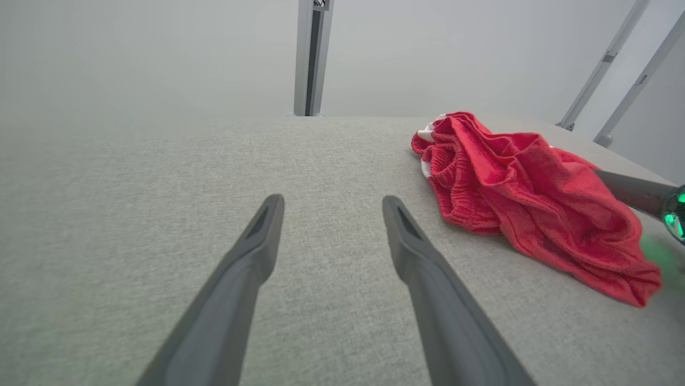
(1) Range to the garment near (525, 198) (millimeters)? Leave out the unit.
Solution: 177
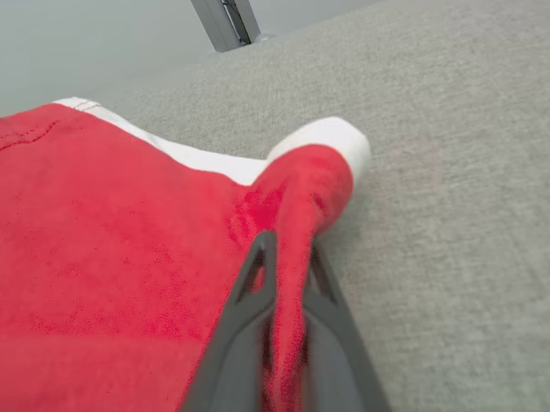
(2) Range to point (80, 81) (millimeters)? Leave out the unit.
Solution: 611
